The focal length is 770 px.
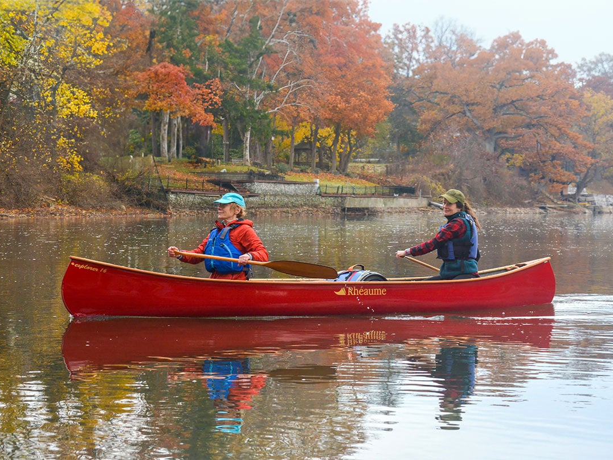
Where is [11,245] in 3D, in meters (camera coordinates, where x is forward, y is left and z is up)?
(17.99, 6.79, -0.35)

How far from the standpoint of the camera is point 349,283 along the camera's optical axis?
30.4 feet

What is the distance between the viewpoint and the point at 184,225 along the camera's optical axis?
1102 inches

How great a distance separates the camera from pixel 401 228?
99.1ft

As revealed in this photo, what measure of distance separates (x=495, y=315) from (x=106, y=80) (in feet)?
95.8

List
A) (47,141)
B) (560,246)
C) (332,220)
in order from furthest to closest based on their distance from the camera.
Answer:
(332,220)
(47,141)
(560,246)

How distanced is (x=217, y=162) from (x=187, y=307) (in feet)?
113

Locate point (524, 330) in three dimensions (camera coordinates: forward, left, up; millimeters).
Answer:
(9054, -2567, -1178)

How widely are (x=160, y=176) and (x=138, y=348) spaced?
2938 cm

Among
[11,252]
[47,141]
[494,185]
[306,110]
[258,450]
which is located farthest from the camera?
[494,185]

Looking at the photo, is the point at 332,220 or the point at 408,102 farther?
the point at 408,102

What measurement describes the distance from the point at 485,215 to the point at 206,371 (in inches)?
1682

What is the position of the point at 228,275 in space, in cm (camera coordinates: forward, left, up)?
(912, 92, -54)

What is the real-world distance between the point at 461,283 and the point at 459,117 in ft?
163

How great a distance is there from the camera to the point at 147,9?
42.0 m

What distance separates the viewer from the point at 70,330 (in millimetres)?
8449

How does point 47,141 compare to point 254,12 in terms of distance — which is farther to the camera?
point 254,12

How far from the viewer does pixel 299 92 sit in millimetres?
44984

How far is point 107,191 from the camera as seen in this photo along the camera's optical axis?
32.8 meters

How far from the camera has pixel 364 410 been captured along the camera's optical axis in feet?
17.9

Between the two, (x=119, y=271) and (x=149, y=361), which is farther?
(x=119, y=271)

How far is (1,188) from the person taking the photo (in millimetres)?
28783

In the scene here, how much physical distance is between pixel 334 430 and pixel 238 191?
109ft
